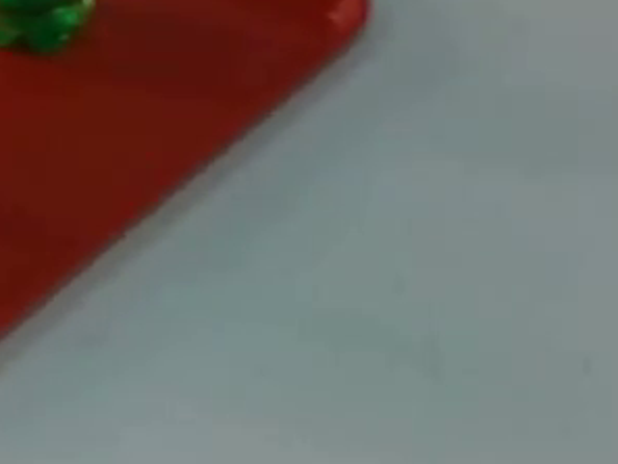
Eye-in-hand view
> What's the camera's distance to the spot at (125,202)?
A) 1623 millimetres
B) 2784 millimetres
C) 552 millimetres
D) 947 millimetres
C
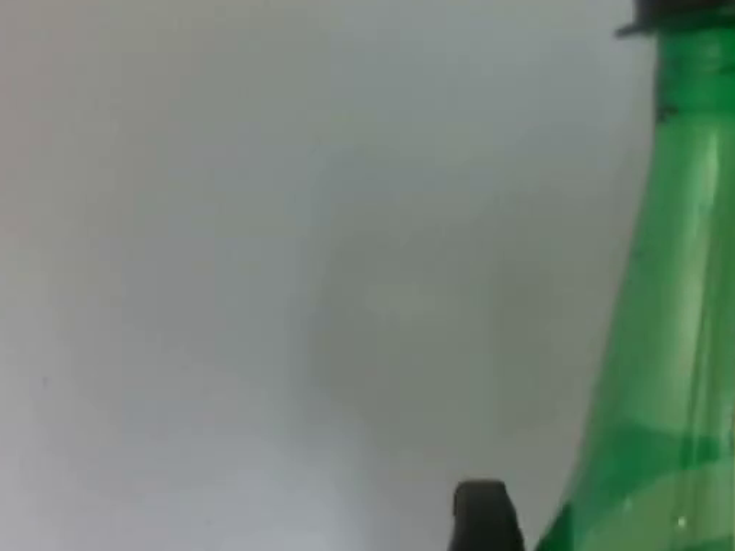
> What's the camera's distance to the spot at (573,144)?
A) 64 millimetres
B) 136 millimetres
B
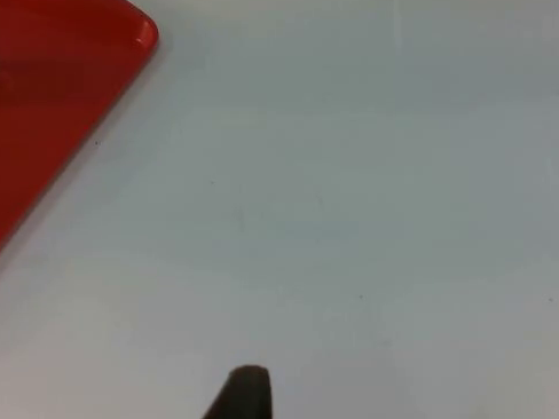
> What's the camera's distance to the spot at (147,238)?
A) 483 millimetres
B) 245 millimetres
A
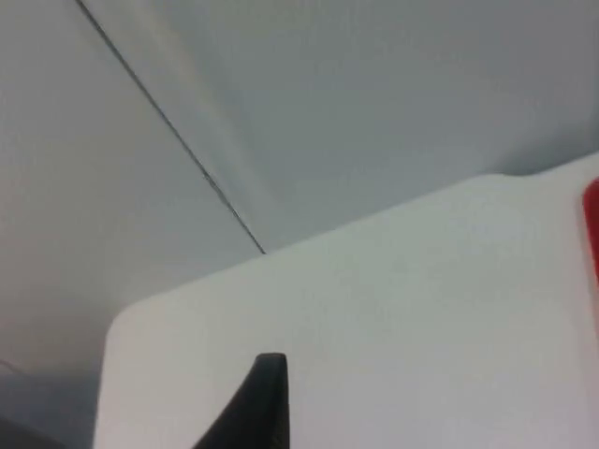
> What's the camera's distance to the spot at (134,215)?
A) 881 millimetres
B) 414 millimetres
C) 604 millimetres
C
